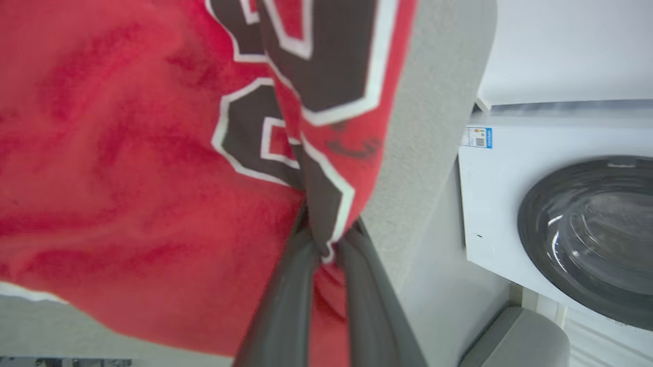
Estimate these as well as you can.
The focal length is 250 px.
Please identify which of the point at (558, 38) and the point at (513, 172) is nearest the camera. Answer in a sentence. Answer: The point at (558, 38) sits closer.
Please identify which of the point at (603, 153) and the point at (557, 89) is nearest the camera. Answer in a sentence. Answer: The point at (603, 153) sits closer.
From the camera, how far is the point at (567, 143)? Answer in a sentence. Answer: That's 20.6 inches.
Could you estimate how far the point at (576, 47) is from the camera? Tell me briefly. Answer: 19.2 inches.
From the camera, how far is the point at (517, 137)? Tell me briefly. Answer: Around 23.4 inches.
